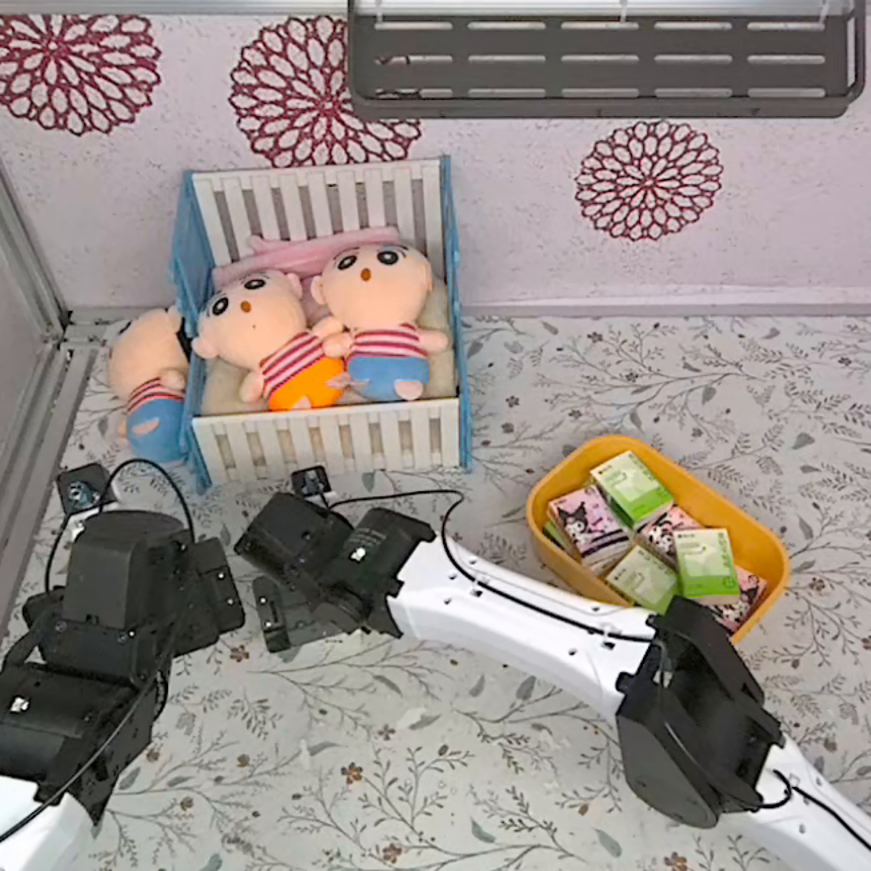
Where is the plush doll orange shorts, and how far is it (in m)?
(295, 359), 1.047 m
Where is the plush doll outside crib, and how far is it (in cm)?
(146, 363), 108.3 cm
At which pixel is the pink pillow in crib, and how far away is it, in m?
(302, 259), 1.153 m
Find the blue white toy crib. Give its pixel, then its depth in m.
(224, 204), 1.113 m
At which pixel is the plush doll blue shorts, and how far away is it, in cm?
(374, 299), 105.0 cm
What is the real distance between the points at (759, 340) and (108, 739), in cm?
92.3
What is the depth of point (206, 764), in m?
0.886
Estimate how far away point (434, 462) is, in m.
1.084
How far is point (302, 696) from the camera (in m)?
0.924
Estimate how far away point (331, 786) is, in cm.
87.5
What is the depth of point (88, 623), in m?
0.560
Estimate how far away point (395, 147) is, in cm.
111.4
